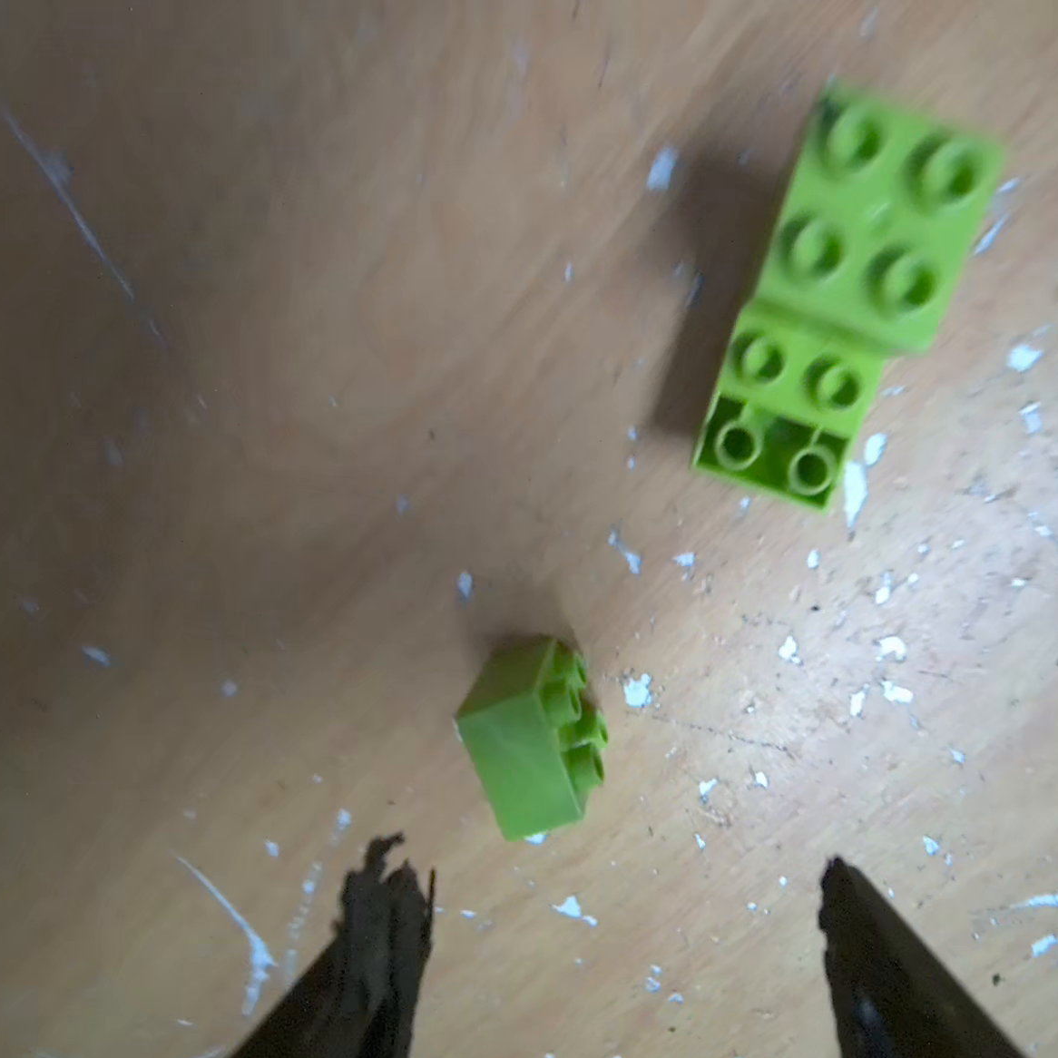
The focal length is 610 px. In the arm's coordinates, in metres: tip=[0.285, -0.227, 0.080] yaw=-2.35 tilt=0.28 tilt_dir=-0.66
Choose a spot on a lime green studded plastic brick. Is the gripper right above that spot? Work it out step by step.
Lime green studded plastic brick: pixel (532, 731)
Spot straight below the gripper: (620, 699)
Gap right in the picture ≈ -0.018 m
Gap up in the picture ≈ 0.004 m
Picture right, in the arm's axes = (cos(yaw), sin(yaw)) = (cos(-2.35), sin(-2.35)) = (-0.703, -0.711)
Picture up, in the arm's axes = (-sin(yaw), cos(yaw)) = (0.711, -0.703)
Move = gap right * picture right + gap up * picture up = -0.018 * (-0.703, -0.711) + 0.004 * (0.711, -0.703) = (0.015, 0.010) m
New position = tip + move = (0.285, -0.227) + (0.015, 0.010) = (0.300, -0.217) m
Length of the move = sqrt(0.015^2 + 0.010^2) = 0.018 m
Lined up (within 0.02 m)? 0.018 < 0.02, so yes
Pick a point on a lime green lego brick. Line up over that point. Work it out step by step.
Lime green lego brick: pixel (895, 179)
Spot straight below the gripper: (620, 699)
Gap right in the picture ≈ 0.047 m
Gap up in the picture ≈ 0.106 m
Picture right, in the arm's axes = (cos(yaw), sin(yaw)) = (cos(-2.35), sin(-2.35)) = (-0.703, -0.711)
Picture up, in the arm's axes = (-sin(yaw), cos(yaw)) = (0.711, -0.703)
Move = gap right * picture right + gap up * picture up = 0.047 * (-0.703, -0.711) + 0.106 * (0.711, -0.703) = (0.042, -0.108) m
New position = tip + move = (0.285, -0.227) + (0.042, -0.108) = (0.327, -0.335) m
Length of the move = sqrt(0.042^2 + (-0.108)^2) = 0.116 m
Lined up to begin with (within 0.02 m)? 0.116 >= 0.02, so no
